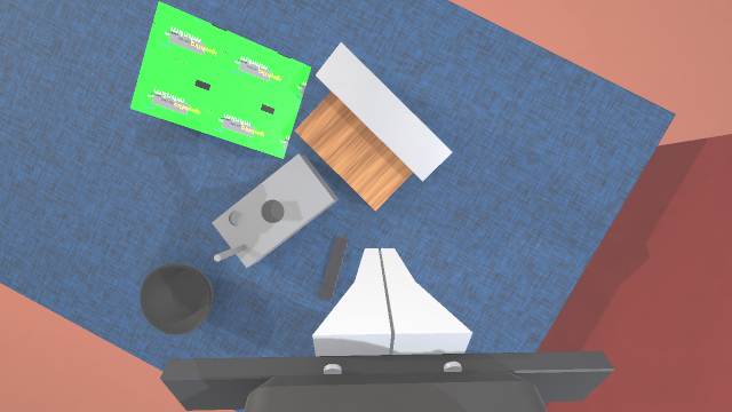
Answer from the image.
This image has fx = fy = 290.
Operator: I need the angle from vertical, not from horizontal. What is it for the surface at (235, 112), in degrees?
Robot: 71
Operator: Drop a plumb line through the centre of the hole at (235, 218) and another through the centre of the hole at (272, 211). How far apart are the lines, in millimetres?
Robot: 52
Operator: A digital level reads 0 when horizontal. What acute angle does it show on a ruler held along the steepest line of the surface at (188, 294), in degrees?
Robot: 0
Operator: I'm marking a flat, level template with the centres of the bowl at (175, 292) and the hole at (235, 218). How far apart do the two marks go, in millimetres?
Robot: 146
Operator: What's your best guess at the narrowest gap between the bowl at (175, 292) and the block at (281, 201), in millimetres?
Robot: 60
